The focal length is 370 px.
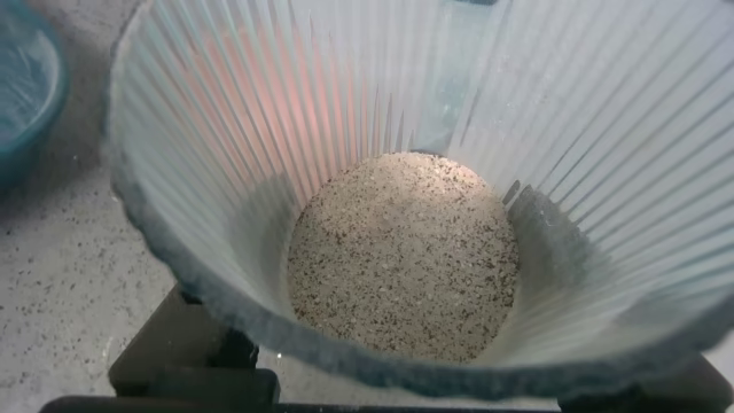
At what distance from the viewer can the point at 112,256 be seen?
0.25 meters

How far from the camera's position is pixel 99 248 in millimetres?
248

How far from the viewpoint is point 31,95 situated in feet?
0.78

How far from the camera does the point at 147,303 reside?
24.8 cm

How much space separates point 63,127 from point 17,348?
0.488 ft

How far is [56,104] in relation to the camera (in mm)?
192

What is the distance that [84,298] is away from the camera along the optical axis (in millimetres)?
235

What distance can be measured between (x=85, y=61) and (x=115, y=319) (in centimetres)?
20.1

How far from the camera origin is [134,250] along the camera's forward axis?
0.26m

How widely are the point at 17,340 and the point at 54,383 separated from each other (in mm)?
33

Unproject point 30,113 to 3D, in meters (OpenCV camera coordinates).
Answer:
(-0.217, -0.063, 0.239)

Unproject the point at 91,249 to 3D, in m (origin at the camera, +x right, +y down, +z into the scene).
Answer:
(-0.182, 0.026, 0.246)

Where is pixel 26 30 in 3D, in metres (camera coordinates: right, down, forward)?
(-0.187, -0.100, 0.204)

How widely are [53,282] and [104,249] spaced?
0.03m

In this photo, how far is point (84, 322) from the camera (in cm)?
23.1

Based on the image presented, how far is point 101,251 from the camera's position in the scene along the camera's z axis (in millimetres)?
248

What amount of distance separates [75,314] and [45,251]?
45mm

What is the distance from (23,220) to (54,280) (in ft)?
0.14
